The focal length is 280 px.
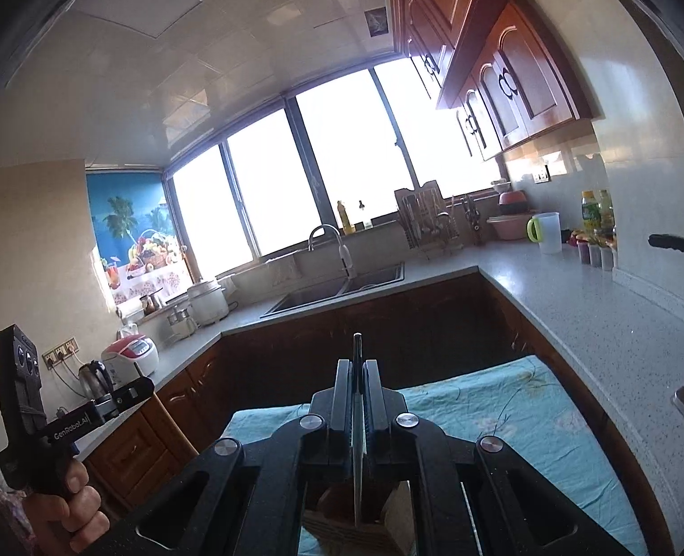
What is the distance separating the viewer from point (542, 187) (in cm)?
115.7

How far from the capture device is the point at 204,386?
48.60 inches

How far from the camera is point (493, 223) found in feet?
4.49

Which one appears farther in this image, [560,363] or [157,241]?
[157,241]

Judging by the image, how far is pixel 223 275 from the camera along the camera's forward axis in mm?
2159

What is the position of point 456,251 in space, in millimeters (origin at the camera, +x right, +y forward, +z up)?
(647, 1467, 158)

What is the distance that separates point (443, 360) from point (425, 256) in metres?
0.61

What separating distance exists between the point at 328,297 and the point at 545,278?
3.517ft

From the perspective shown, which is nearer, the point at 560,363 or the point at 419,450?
the point at 419,450

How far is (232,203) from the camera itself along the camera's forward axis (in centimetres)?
208.3

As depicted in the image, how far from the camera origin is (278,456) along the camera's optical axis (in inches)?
2.33

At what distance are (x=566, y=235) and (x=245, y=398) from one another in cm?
194.9

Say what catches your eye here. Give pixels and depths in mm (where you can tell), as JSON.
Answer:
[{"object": "white pitcher", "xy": [547, 233], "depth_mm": 877}, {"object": "metal utensil handle", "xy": [358, 437]}, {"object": "grey counter", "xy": [572, 311], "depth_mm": 482}]

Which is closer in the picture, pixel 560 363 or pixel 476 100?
pixel 560 363

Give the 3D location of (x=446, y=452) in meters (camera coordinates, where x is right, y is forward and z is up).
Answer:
(0.027, 0.057, -0.045)

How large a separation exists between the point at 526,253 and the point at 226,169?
2.17m

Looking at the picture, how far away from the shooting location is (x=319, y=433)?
2.80 inches

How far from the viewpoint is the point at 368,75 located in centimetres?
163.6
